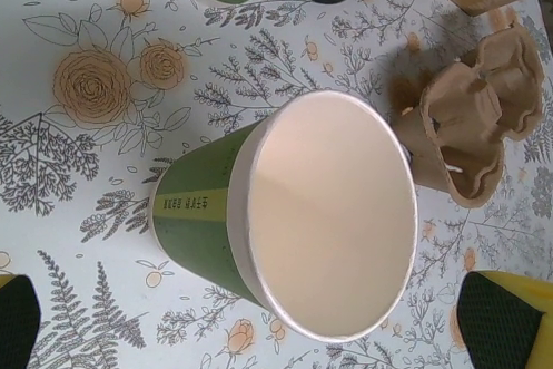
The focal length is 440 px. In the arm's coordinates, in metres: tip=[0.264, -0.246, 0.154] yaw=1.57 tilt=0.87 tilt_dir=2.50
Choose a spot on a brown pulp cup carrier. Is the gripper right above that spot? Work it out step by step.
Brown pulp cup carrier: pixel (483, 100)
Spot straight below the gripper: (78, 258)
Error right in the image ≈ 0.311 m
Error up in the image ≈ 0.112 m
Image right, in the arm's axes = (cos(yaw), sin(yaw)) = (cos(1.57), sin(1.57)) = (0.001, 1.000)
Image up, in the arm's axes = (-sin(yaw), cos(yaw)) = (-1.000, 0.001)
Move = error right × image right + error up × image up = 0.311 × (0.001, 1.000) + 0.112 × (-1.000, 0.001) = (-0.112, 0.311) m
Goal = tip + move = (0.264, -0.246) + (-0.112, 0.311) = (0.152, 0.065) m
Distance to move = √((-0.112)² + 0.311²) = 0.331 m
Lined up (within 0.02 m)? 0.331 ≥ 0.02, so no
